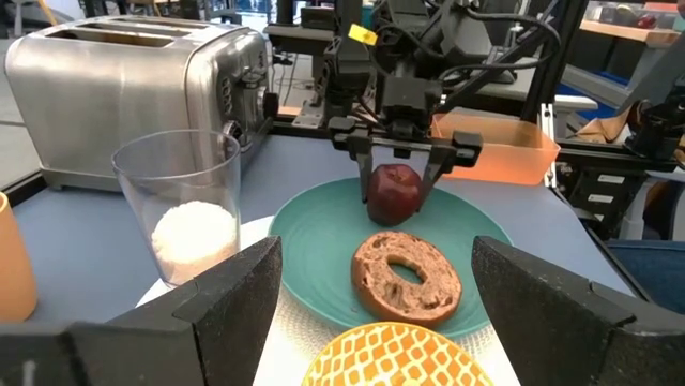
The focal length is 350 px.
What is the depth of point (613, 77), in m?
2.26
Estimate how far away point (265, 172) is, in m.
0.54
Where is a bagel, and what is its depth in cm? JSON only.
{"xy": [400, 300], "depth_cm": 30.7}
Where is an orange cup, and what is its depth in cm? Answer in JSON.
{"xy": [17, 280], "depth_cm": 27.3}
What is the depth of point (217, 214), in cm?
25.7
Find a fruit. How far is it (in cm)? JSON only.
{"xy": [393, 193], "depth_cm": 38.6}
